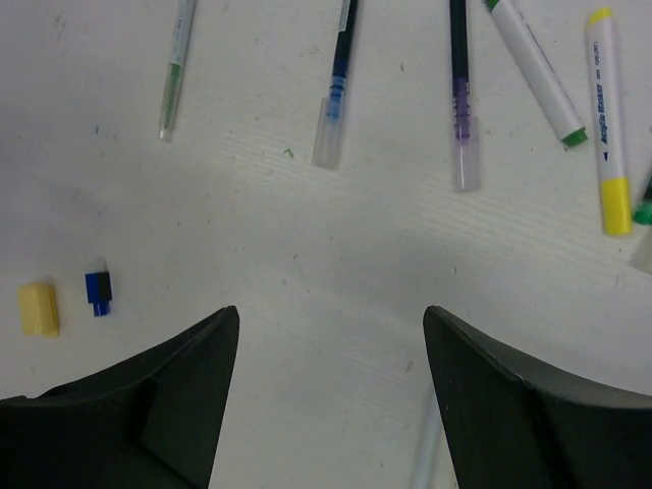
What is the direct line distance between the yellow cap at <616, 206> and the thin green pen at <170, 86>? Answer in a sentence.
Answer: The 3D distance between the yellow cap at <616, 206> and the thin green pen at <170, 86> comes to 11.5 inches.
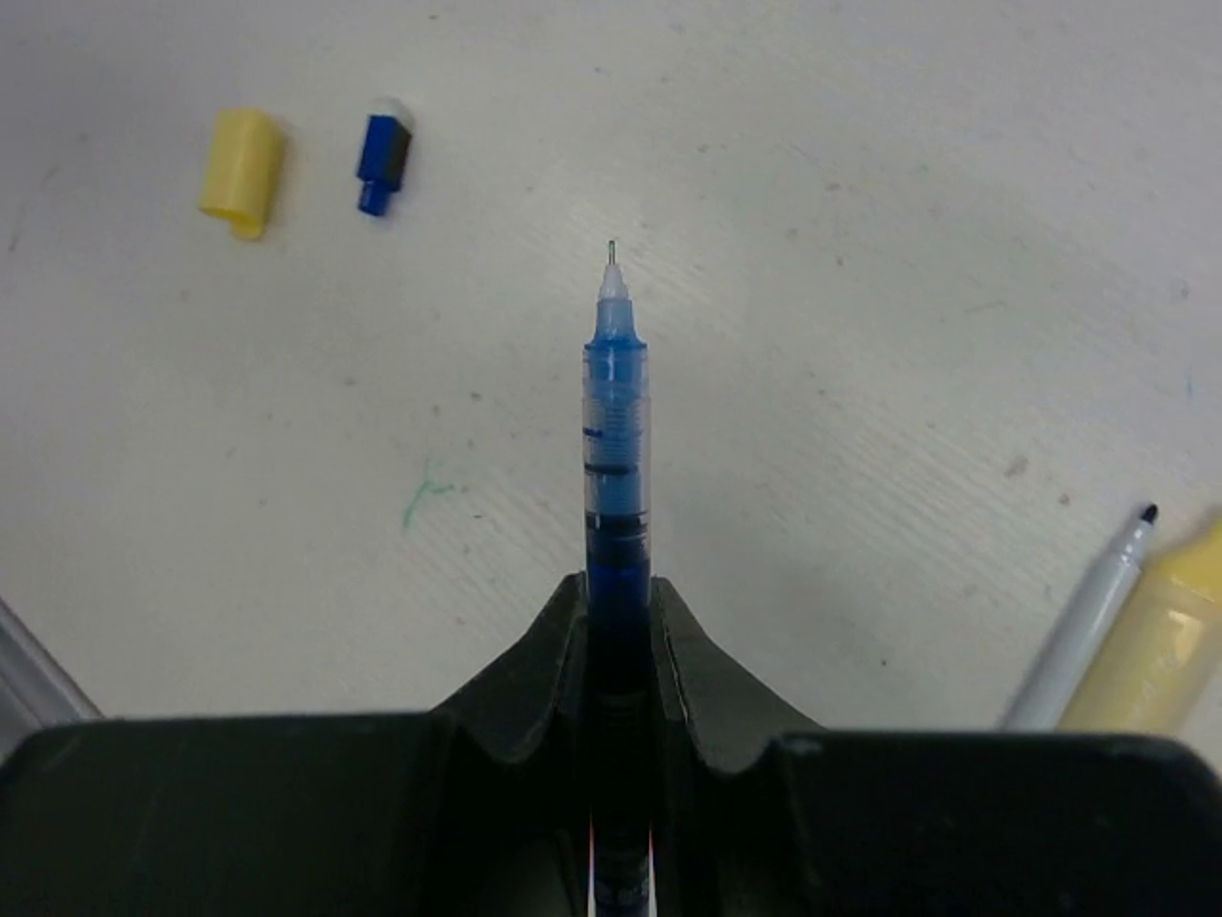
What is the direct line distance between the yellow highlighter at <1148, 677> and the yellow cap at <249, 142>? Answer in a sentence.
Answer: The 3D distance between the yellow highlighter at <1148, 677> and the yellow cap at <249, 142> comes to 13.2 inches.
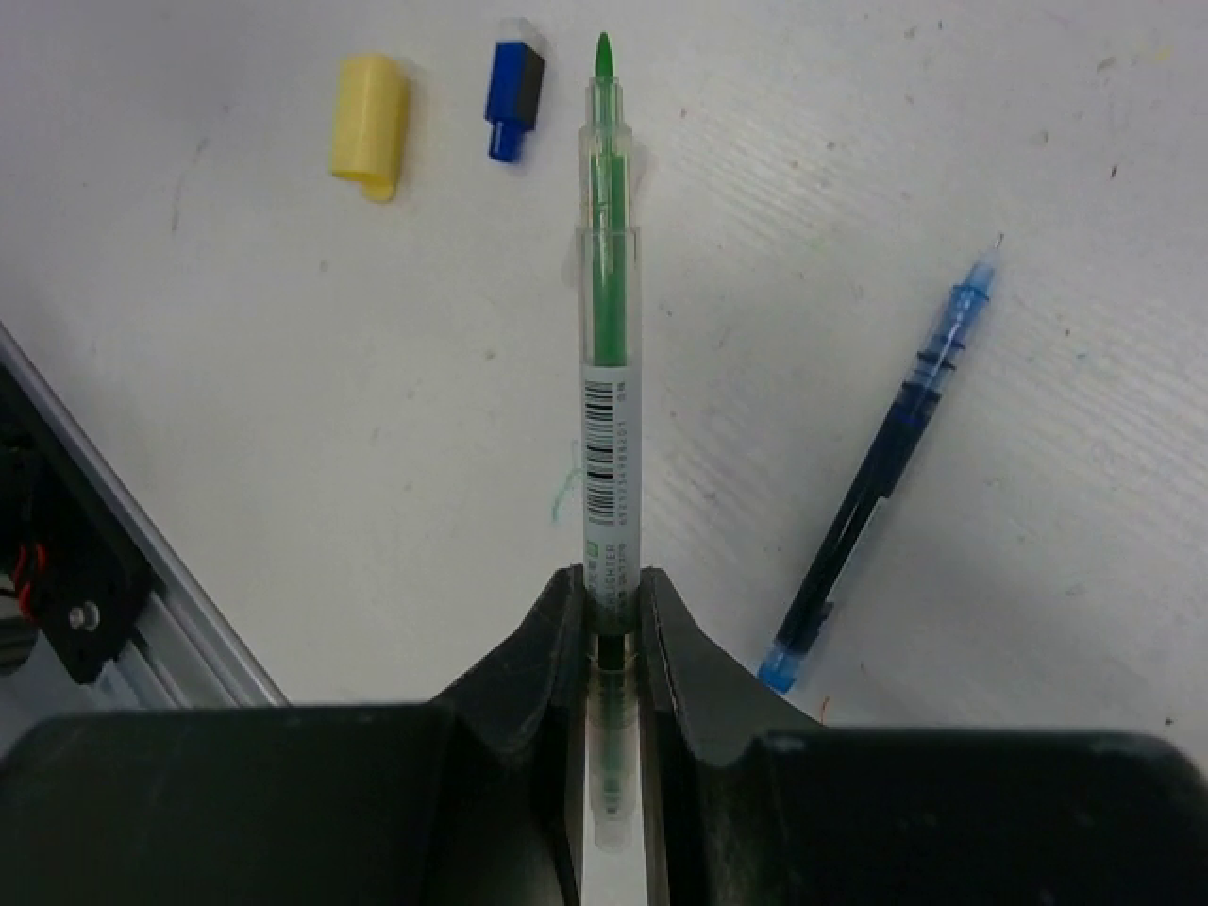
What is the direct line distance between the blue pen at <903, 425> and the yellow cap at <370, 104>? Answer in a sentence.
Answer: The 3D distance between the blue pen at <903, 425> and the yellow cap at <370, 104> comes to 7.8 inches.
